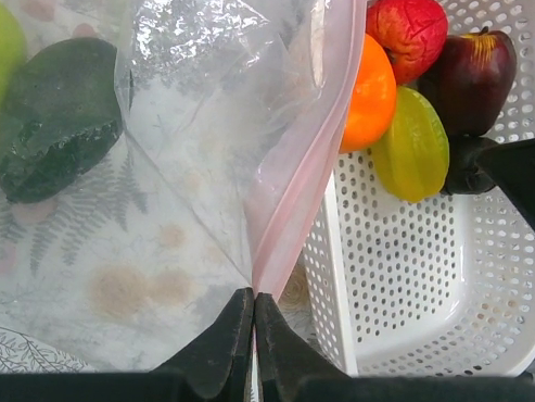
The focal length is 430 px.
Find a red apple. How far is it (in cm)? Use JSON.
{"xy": [409, 24], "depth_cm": 30.5}
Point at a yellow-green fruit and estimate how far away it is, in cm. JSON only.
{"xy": [411, 154], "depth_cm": 34.2}
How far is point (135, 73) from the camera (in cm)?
29.4
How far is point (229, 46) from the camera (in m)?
0.310
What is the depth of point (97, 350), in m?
0.311
